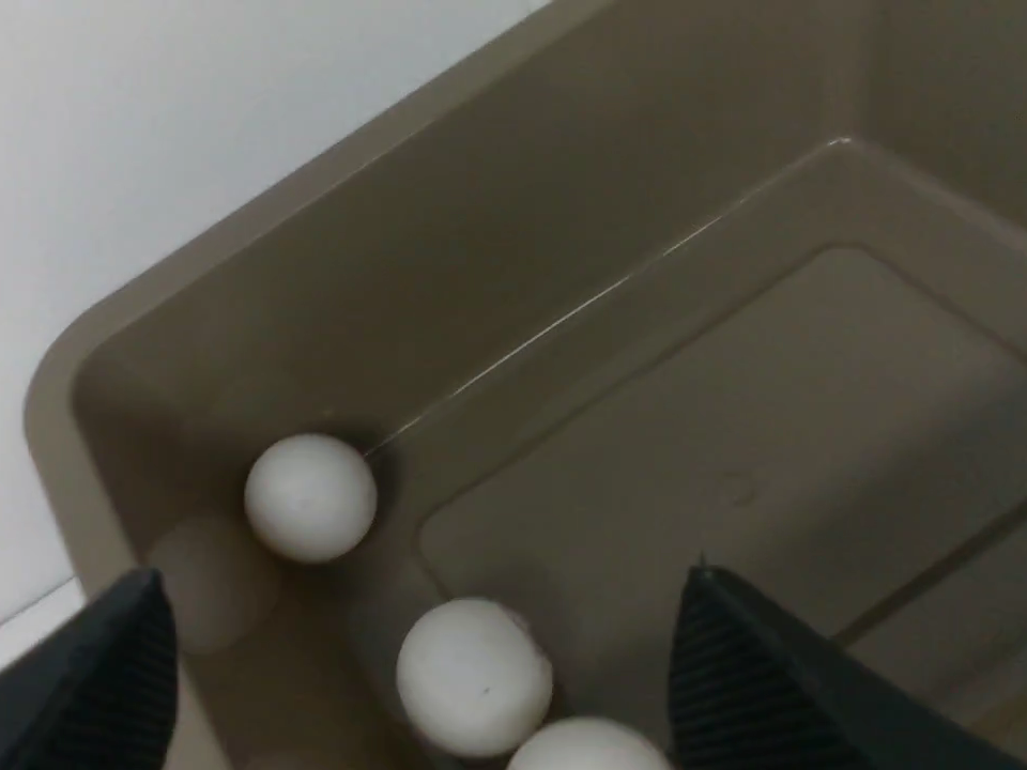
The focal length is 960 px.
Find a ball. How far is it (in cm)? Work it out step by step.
Location: (309, 482)
Opposite edges: (245, 498), (377, 498)
Size in the image = 377 − 245 = 132 px
Actual size ≈ 3.8 cm
Distance = focal length × actual size ÷ size in the image = 960 × 3.8 ÷ 132 = 27.6 cm
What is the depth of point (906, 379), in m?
0.276
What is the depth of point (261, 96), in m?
0.249
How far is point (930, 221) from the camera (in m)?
0.302
